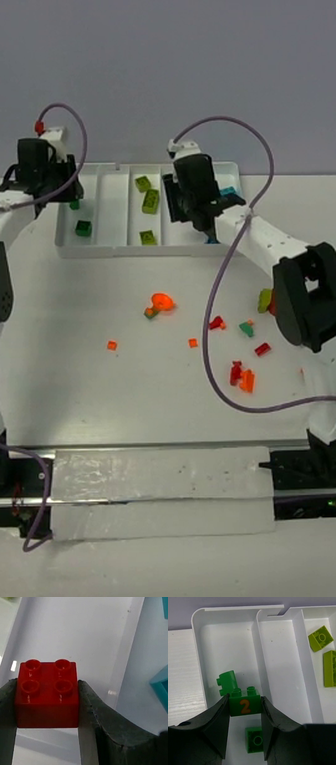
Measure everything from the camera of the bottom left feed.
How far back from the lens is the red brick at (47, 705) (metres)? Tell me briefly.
Close to 0.12 metres.
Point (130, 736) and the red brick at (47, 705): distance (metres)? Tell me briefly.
0.06 metres or so.
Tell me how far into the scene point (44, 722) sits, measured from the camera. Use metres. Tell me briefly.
Close to 0.13 metres.
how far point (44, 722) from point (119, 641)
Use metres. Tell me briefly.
Best guess: 0.15 metres.
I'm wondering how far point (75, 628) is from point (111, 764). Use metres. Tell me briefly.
Somewhere around 0.21 metres.
